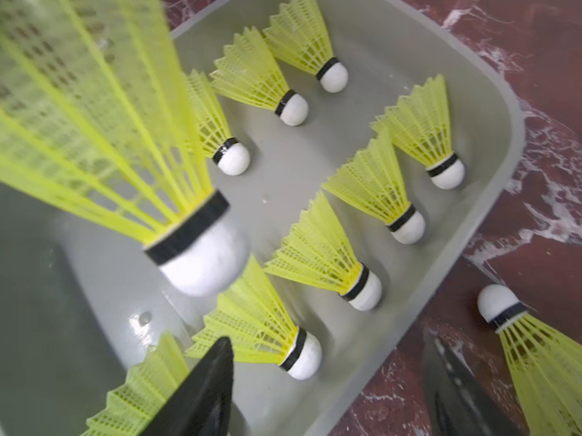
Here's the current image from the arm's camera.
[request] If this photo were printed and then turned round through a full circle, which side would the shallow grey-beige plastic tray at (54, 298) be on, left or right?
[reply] left
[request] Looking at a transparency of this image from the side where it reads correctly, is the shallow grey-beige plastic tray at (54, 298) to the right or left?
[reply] left
